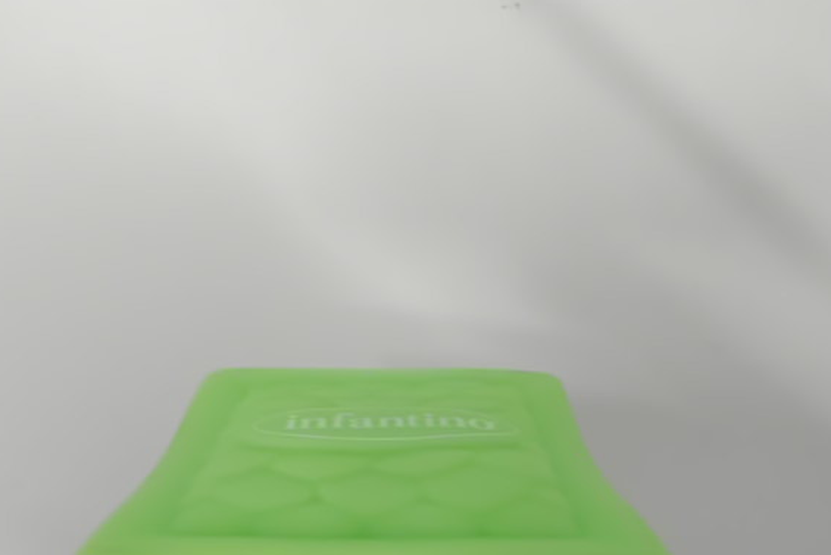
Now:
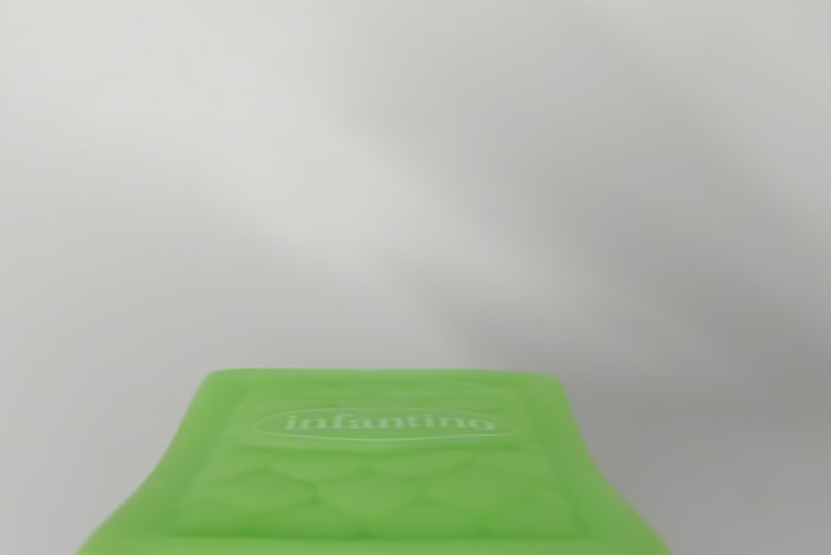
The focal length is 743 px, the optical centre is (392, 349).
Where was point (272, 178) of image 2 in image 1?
out of view
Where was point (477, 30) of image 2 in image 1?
out of view
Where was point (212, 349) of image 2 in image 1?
out of view
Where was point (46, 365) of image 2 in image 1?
out of view
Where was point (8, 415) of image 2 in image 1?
out of view
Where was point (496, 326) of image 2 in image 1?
out of view
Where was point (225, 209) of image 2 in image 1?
out of view
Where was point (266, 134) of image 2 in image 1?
out of view
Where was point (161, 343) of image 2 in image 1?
out of view
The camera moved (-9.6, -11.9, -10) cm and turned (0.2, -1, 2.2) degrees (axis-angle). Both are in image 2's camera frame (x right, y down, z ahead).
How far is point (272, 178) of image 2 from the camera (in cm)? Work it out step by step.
Match in image 1: out of view, so can't triangulate
Depth by eye ~ 21.9 cm
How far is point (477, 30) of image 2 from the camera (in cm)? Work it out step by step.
Match in image 1: out of view, so can't triangulate
Depth by eye ~ 20.8 cm
